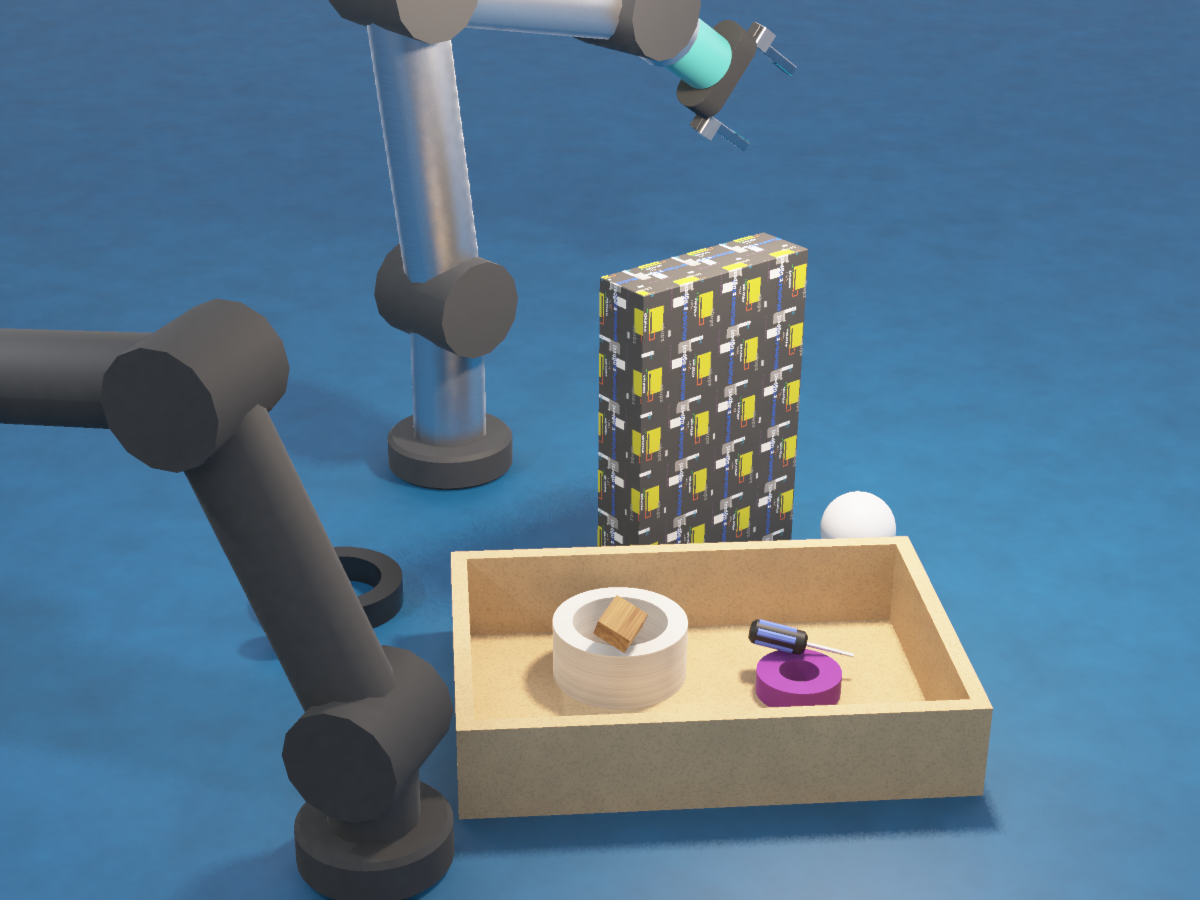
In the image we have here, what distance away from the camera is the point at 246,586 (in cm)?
120.2

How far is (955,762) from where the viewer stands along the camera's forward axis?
1.355 meters

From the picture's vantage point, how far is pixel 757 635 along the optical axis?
1.489 m

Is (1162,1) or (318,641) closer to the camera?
(318,641)

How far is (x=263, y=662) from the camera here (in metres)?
1.525

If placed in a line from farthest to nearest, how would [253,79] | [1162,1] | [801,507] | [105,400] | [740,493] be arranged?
[1162,1] → [253,79] → [801,507] → [740,493] → [105,400]

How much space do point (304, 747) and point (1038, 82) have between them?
93.28 inches

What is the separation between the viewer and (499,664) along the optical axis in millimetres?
1520

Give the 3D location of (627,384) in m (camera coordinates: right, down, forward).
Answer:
(0.023, -0.054, 1.545)

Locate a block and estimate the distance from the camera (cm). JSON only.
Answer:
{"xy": [620, 623], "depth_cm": 143.6}

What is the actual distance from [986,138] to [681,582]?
1.575m

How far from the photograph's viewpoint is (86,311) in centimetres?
222.5

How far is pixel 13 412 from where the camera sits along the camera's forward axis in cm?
120.8

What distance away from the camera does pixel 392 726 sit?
47.72 inches

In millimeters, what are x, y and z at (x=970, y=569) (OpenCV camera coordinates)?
(329, 106, 1675)

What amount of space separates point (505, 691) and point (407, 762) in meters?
0.271

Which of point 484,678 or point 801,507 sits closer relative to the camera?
point 484,678

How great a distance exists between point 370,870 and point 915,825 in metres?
0.388
